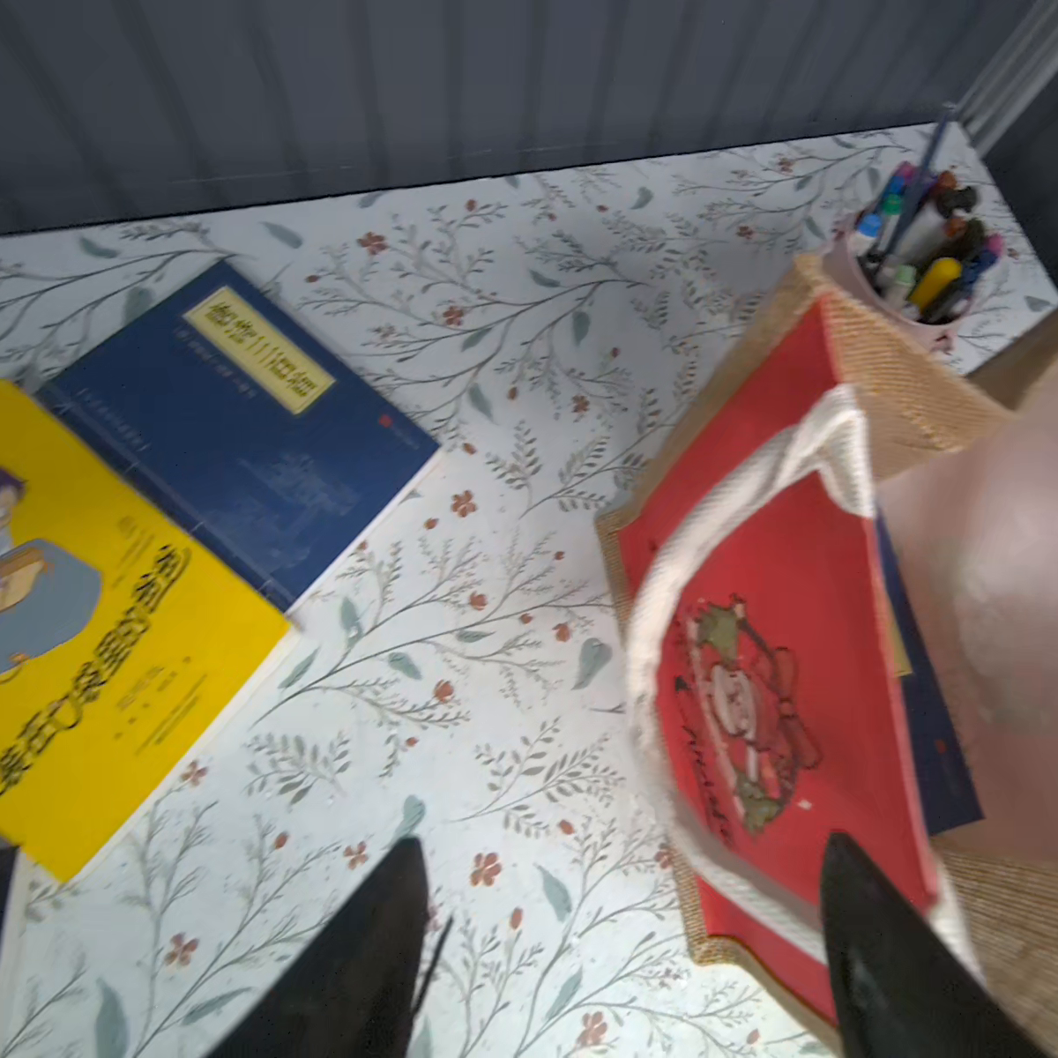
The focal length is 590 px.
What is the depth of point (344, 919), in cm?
7.5
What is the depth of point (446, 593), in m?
0.365
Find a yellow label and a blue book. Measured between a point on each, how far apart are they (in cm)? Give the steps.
Yellow label: pixel (227, 321), depth ≈ 37.5 cm
Blue book: pixel (216, 402), depth ≈ 35.9 cm
Gap in the image plane ≈ 5.1 cm
Depth gap = 37.5 − 35.9 = 1.6 cm
Straight-line distance = √(gap in the image plane² + depth gap²) = √(5.1² + 1.6²) = 5.3 cm
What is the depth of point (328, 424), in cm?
36.9
